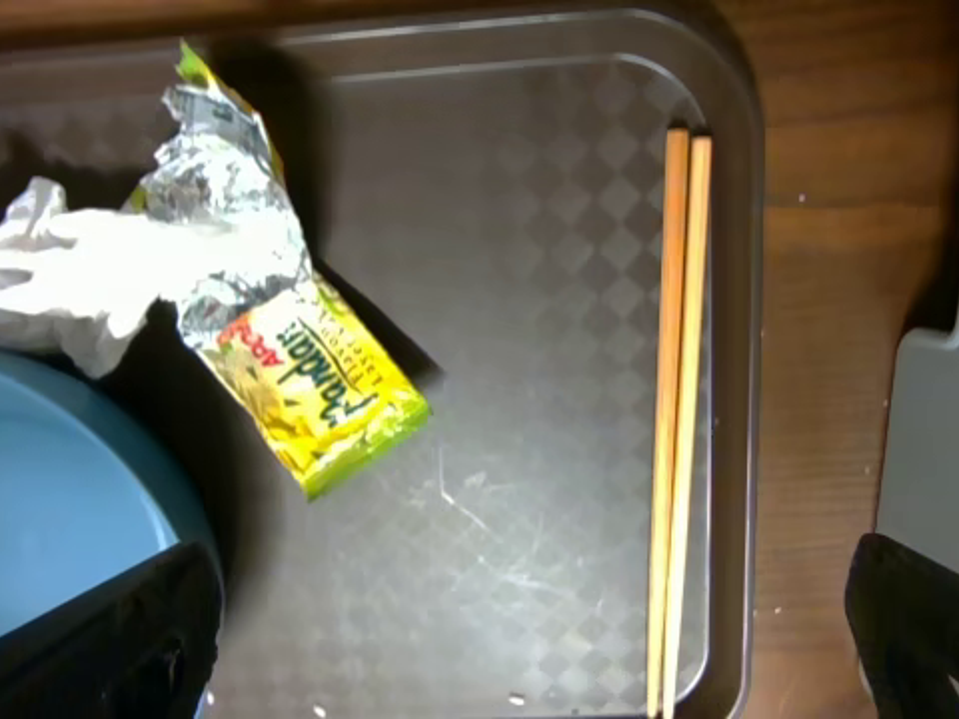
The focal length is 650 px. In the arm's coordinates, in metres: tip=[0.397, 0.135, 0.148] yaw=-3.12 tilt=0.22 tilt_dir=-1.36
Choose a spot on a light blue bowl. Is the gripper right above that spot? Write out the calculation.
Light blue bowl: pixel (36, 496)
Where the gripper would land: (537, 359)
Error right in the image ≈ -0.212 m
Error up in the image ≈ -0.063 m
Image right, in the arm's axes = (cos(yaw), sin(yaw)) = (cos(-3.12), sin(-3.12)) = (-1.000, -0.022)
Image up, in the arm's axes = (-sin(yaw), cos(yaw)) = (0.022, -1.000)
Move = error right * image right + error up * image up = -0.212 * (-1.000, -0.022) + (-0.063) * (0.022, -1.000) = (0.211, 0.068) m
Target = tip + move = (0.397, 0.135) + (0.211, 0.068) = (0.608, 0.203) m
Length of the move = sqrt(0.211^2 + 0.068^2) = 0.222 m
Lined up (within 0.02 m)? 0.222 >= 0.02, so no
